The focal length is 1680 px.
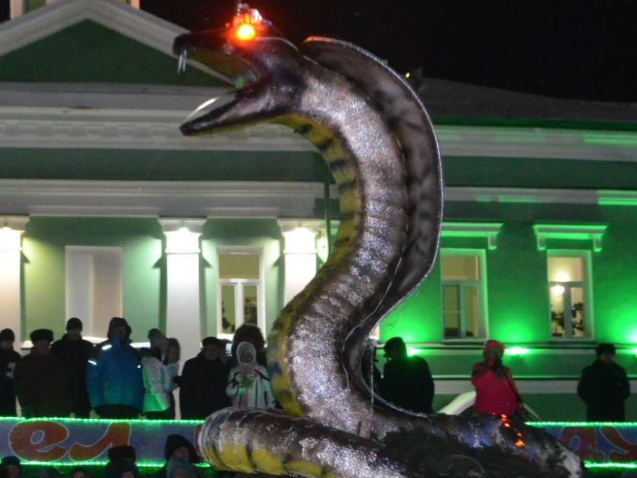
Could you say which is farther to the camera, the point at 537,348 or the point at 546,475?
the point at 537,348

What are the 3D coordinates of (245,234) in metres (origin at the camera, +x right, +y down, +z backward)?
(-1.27, -0.07, -29.52)

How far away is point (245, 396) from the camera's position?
55.7ft

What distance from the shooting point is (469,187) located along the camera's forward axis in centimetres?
3084

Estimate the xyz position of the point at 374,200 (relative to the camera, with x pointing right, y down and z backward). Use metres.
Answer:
(0.30, -0.21, -9.15)

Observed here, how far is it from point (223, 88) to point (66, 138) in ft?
9.35

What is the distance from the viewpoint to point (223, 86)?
29730mm

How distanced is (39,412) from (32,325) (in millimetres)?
10200

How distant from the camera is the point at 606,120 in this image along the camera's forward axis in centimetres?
3115

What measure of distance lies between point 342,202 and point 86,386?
1037 centimetres

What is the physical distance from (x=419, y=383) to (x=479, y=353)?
11758 mm

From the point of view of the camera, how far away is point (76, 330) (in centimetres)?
1928

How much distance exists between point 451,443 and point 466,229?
22249mm

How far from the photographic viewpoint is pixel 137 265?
96.3ft

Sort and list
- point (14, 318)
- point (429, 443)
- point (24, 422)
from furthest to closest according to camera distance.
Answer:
point (14, 318) → point (24, 422) → point (429, 443)

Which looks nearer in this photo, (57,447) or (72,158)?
(57,447)

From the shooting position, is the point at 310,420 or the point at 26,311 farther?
the point at 26,311

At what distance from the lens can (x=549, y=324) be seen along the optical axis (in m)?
31.0

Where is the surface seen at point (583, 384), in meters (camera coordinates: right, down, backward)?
(3.44, 1.91, -22.65)

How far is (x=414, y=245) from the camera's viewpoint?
9.23m

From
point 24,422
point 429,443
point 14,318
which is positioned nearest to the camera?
point 429,443

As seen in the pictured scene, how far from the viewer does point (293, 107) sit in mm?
9033

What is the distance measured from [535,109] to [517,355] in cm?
468
